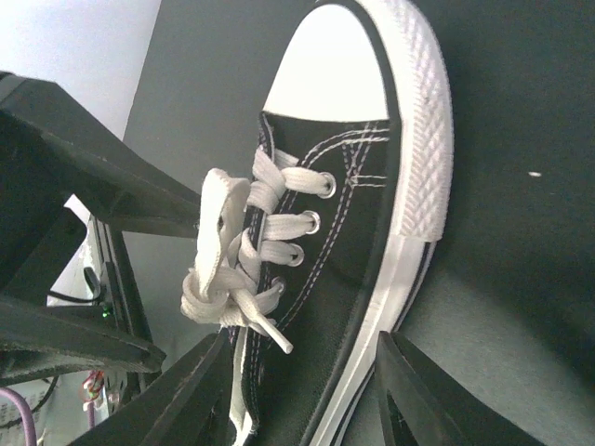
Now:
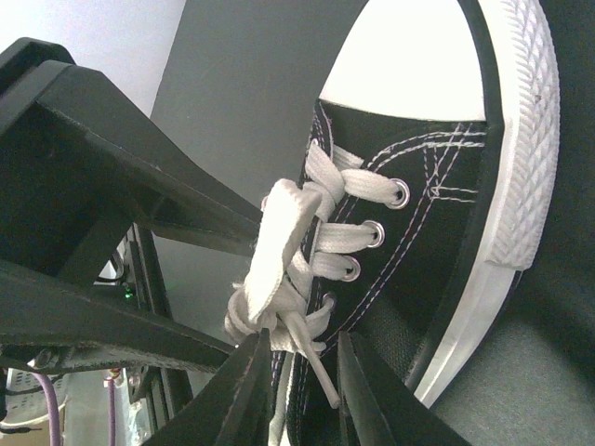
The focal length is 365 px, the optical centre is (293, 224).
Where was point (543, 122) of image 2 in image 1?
[433, 118]
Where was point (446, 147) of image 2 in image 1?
[360, 142]
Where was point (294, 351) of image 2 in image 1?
[246, 325]
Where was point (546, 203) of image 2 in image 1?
[443, 184]
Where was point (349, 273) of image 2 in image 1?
[294, 259]
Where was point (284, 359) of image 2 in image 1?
[237, 334]
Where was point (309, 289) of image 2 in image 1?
[258, 273]
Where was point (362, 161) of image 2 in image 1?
[297, 160]
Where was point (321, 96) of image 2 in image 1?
[264, 108]
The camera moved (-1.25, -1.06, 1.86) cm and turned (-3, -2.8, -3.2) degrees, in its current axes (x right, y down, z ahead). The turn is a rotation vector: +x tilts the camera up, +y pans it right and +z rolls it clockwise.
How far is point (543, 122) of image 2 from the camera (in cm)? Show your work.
Same point in image 1: (433, 118)
Lens distortion: small
Corrected for the turn = (433, 118) rotated by (3, 2.8, 3.2) degrees = (463, 103)
Shift in x = 463 - 543 = -80 px
Pixels from centre = 463 - 293 = 170 px
Depth = (focal length · move right - pixels from centre · move ahead) / shift = (365 · (-1.25) - 170 · 1.86) / (-80) = (-456.25 - 316.2) / (-80) = -772.45 / (-80) = 9.7 cm
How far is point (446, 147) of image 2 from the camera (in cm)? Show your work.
Same point in image 1: (360, 142)
Lens distortion: small
Corrected for the turn = (360, 142) rotated by (3, 2.8, 3.2) degrees = (385, 125)
Shift in x = 385 - 446 = -61 px
Pixels from centre = 385 - 293 = 92 px
Depth = (focal length · move right - pixels from centre · move ahead) / shift = (365 · (-1.25) - 92 · 1.86) / (-61) = (-456.25 - 171.12) / (-61) = -627.37 / (-61) = 10.3 cm
